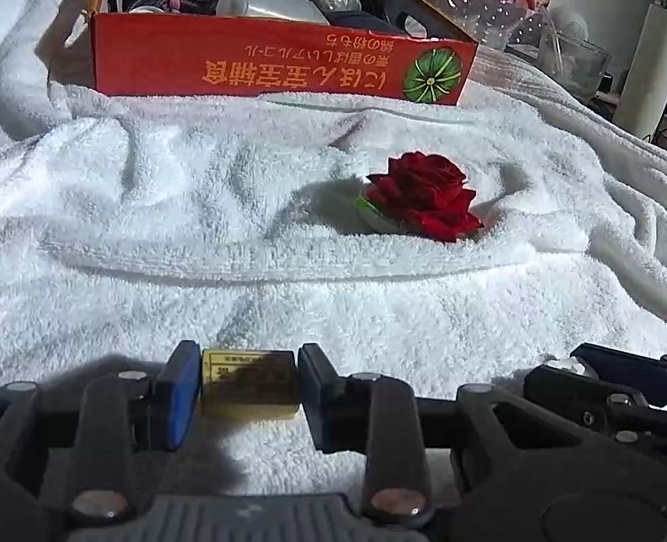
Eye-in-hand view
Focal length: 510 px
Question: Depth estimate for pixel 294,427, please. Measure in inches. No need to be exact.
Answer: 7

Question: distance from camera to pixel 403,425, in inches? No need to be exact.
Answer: 3

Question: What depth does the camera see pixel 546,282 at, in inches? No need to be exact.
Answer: 10

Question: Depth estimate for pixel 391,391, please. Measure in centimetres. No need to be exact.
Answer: 10

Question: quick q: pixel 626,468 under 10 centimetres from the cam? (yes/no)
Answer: Yes.

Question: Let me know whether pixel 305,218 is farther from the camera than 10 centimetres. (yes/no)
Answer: Yes.

